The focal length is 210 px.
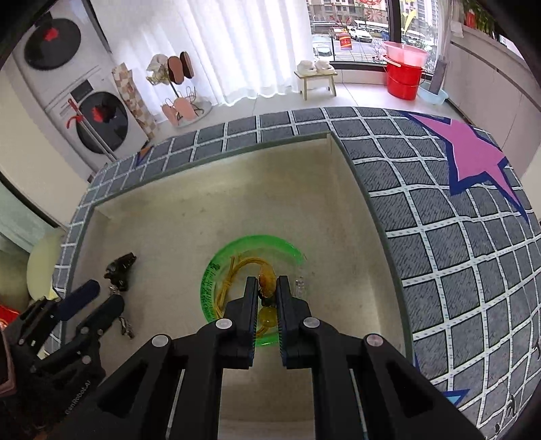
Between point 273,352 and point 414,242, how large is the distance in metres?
0.129

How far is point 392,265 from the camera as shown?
9.8cm

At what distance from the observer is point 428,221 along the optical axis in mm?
132

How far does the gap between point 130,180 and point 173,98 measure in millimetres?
1680

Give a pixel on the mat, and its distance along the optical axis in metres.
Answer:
(440, 220), 0.129 metres

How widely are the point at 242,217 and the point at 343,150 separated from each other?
9.8 cm

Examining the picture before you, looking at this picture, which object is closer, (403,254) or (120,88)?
(403,254)

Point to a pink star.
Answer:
(473, 149)

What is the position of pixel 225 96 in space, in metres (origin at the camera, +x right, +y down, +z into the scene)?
(-0.332, -1.120, 1.448)

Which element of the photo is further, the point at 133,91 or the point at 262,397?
the point at 133,91

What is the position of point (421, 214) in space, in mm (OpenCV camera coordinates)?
(130, -14, 137)

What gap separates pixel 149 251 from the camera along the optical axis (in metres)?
0.176

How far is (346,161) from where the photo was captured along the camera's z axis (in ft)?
0.460

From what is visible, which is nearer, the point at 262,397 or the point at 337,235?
the point at 262,397

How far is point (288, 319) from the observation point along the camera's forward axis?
3.07 inches

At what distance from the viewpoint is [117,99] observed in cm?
105.9

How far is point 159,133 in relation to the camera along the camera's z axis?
5.015 ft

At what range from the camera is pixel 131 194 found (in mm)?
192

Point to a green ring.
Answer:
[216,267]

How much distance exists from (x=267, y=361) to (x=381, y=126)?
0.261m

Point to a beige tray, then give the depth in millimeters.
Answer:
(210,210), 182 millimeters
